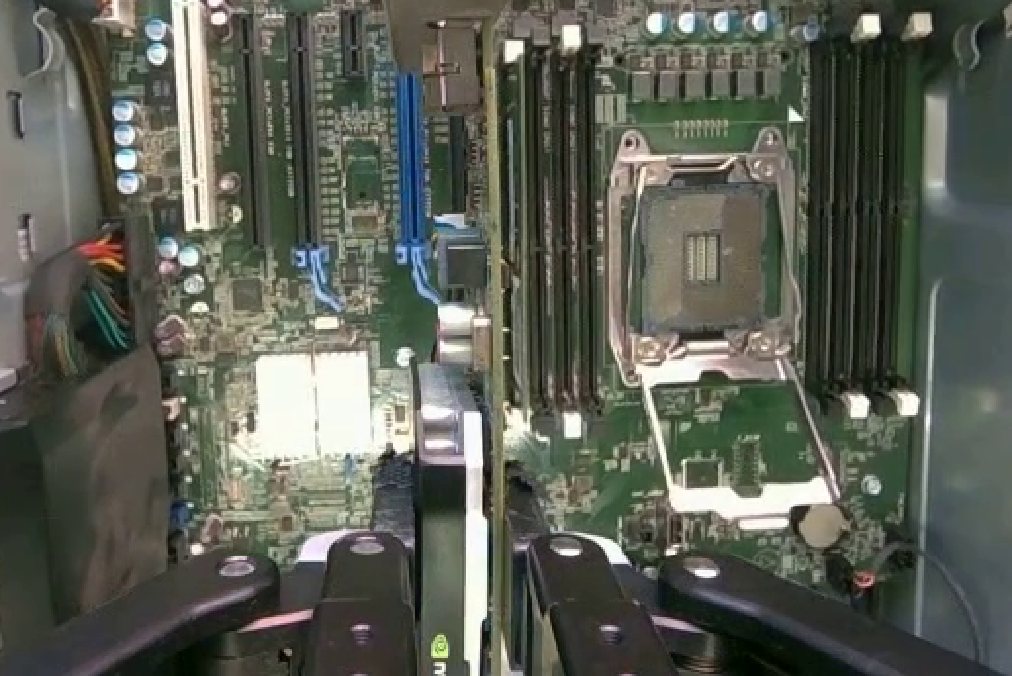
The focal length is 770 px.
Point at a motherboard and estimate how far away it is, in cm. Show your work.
Location: (711, 69)
Endpoints: (153, 231), (914, 206)
Size in pixels = √((914 − 153)² + (231 − 206)²) = 761 px
Physical size ≈ 30.5 cm
Distance = focal length × physical size ÷ size in pixels = 770 × 30.5 ÷ 761 = 30.9 cm
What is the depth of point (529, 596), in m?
0.099
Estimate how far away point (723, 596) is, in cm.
9.2
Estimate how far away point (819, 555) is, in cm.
32.6
